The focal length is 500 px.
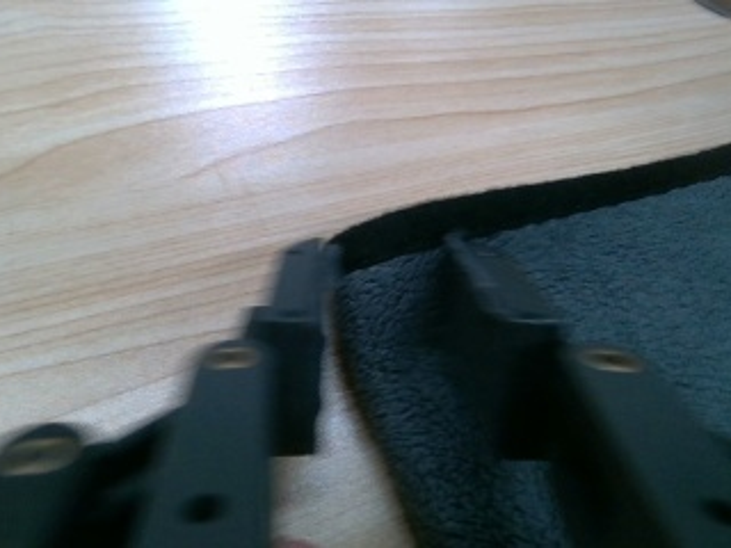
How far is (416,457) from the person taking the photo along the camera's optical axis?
0.285 ft

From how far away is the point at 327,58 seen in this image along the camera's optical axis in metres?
0.16

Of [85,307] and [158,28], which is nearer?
[85,307]

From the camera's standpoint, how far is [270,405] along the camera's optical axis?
0.217 ft

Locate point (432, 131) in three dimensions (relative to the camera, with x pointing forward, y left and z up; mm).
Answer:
(155, -21, 44)

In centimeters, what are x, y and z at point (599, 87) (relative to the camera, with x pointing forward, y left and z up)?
(18.4, -8.5, 6.8)

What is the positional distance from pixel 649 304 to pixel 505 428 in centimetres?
6.2

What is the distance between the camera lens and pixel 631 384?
0.222 feet

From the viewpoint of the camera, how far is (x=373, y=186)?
13.9 centimetres

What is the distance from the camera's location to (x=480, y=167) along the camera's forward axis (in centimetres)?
15.1

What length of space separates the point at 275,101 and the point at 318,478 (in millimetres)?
106

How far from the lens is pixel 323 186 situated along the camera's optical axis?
135 millimetres

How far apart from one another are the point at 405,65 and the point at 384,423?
12.5cm

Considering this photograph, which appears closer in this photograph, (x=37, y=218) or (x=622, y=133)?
(x=37, y=218)

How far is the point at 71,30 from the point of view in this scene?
146 millimetres

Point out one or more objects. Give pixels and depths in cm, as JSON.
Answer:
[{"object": "cloth", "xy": [652, 263], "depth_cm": 13.1}]

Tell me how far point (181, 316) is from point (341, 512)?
5.3 cm

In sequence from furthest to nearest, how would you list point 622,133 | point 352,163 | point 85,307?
point 622,133 → point 352,163 → point 85,307
